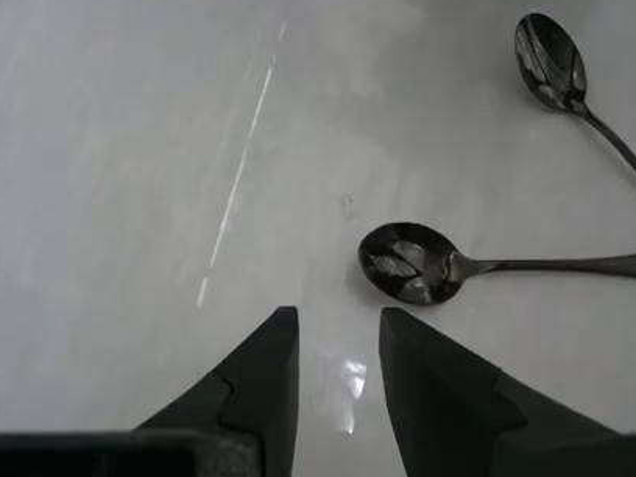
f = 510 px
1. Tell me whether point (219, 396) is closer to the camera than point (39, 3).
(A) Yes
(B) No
A
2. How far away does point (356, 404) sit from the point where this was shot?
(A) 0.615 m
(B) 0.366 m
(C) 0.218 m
C
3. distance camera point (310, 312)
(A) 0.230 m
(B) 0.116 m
A
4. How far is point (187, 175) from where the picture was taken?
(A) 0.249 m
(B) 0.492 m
A
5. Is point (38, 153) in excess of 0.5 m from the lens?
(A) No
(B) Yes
A
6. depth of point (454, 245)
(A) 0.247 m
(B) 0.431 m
A
